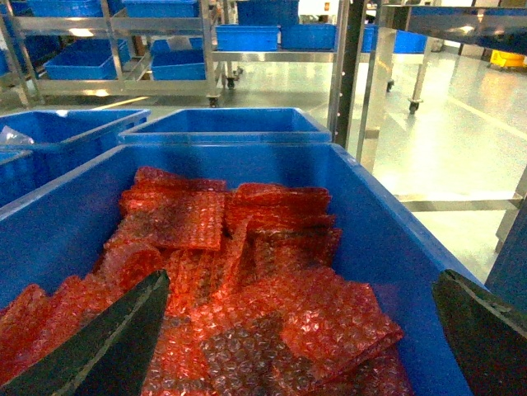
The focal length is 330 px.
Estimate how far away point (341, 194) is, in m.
0.432
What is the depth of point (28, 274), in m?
0.285
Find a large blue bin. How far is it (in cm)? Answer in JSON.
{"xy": [193, 125], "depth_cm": 94.9}
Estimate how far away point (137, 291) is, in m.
0.086
